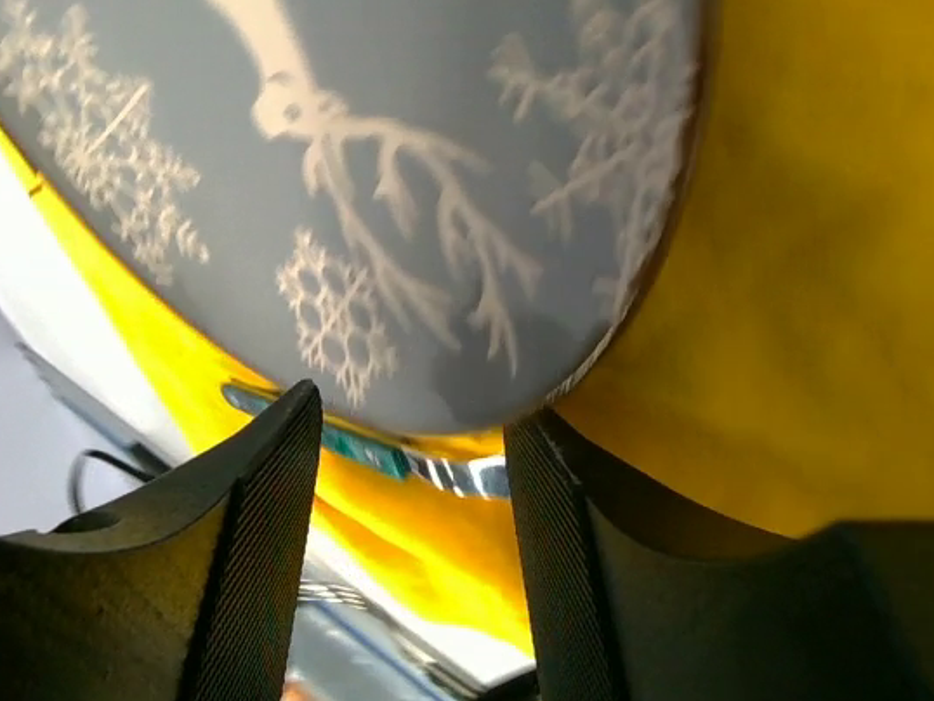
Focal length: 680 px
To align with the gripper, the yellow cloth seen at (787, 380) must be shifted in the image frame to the left.
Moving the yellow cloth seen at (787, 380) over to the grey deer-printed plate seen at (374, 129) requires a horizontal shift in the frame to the left.
